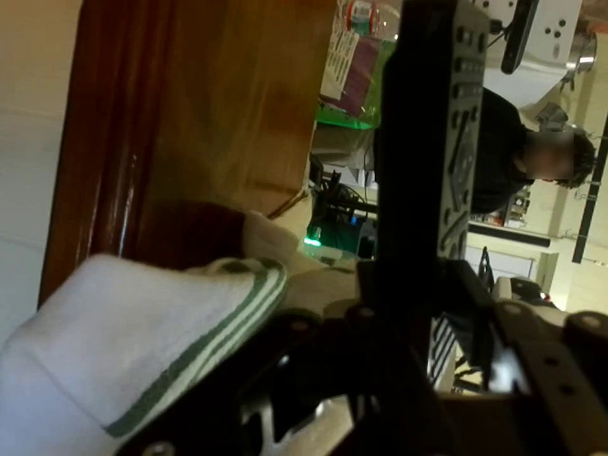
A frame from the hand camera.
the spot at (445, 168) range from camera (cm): 13.9
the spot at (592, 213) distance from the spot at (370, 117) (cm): 235.8
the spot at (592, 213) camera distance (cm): 240.6
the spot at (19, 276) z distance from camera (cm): 31.9
